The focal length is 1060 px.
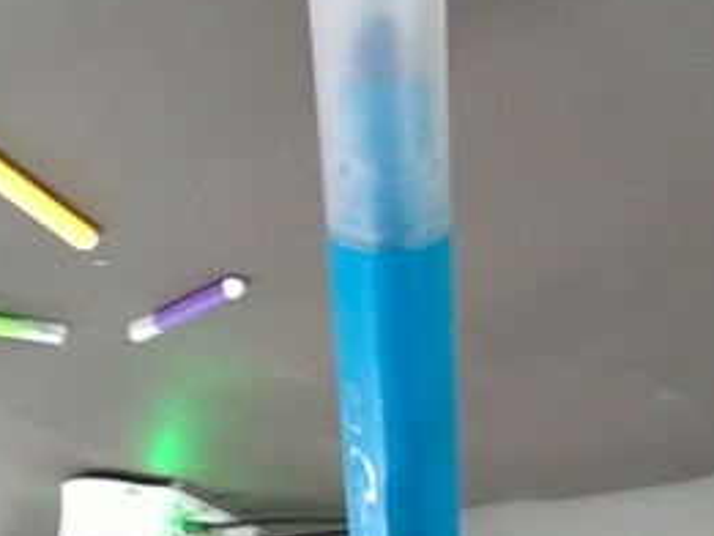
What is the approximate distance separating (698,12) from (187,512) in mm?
910

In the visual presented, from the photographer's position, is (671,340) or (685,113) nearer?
(685,113)

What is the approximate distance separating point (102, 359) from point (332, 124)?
80.3 cm

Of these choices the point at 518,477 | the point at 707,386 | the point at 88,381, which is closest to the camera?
the point at 707,386

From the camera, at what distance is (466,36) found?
489 millimetres

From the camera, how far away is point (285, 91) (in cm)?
54.6

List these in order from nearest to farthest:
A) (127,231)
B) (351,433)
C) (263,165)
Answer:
(351,433) → (263,165) → (127,231)

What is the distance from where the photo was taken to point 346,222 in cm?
12.8

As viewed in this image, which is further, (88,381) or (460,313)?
(88,381)

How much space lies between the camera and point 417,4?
117mm

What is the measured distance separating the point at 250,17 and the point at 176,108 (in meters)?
0.091

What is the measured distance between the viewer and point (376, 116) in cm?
12.0

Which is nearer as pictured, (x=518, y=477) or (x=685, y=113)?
(x=685, y=113)

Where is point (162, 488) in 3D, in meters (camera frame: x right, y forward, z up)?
(-0.213, 1.190, -0.244)

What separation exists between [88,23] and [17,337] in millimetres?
401

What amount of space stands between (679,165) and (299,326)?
0.335m

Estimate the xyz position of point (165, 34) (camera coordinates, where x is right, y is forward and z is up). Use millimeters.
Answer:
(-91, 523, 112)

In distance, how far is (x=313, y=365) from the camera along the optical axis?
84.5cm

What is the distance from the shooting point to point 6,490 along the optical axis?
1306 mm

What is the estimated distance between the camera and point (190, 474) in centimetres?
114.2

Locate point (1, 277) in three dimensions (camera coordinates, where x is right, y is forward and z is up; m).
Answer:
(-0.253, 0.784, -0.007)

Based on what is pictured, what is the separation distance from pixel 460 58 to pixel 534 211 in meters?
0.134

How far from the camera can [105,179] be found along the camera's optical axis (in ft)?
2.117
